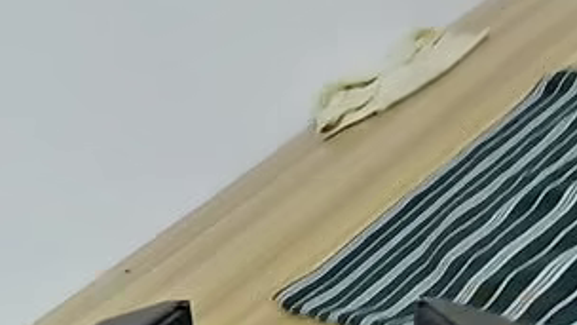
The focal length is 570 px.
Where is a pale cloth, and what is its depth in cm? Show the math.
Pixel: (431, 52)
Edges: (315, 124), (460, 33)
Apparent size = sqrt((460 - 315)**2 + (124 - 33)**2) = 171 px
Actual size ~ 19.8 cm
Distance = focal length * actual size / apparent size = 570 * 19.8 / 171 = 66.0 cm
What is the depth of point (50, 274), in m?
0.64
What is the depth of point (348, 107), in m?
0.67
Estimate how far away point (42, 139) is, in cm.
61.4
